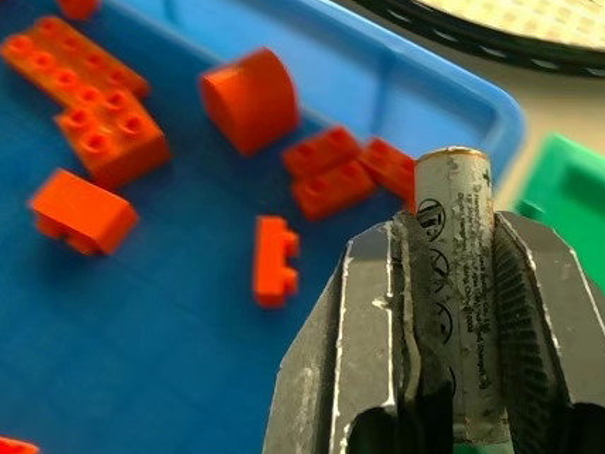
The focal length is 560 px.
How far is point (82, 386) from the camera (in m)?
0.186
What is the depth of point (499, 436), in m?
0.083
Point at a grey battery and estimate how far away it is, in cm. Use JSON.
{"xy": [454, 190], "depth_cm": 9.6}
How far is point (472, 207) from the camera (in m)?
0.095
